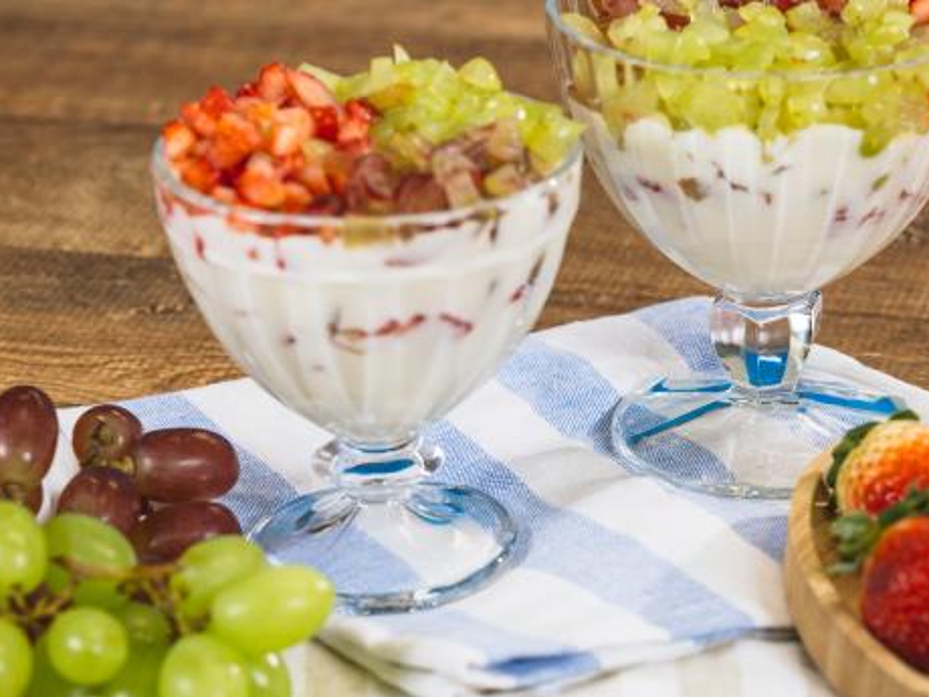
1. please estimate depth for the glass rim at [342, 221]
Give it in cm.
Around 68.7 centimeters.
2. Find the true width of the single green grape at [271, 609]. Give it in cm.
Around 1.6 centimeters, I'd say.
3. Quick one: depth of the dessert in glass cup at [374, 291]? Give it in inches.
Estimated at 27.5 inches.
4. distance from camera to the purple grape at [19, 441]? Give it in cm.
It's 74.1 centimeters away.
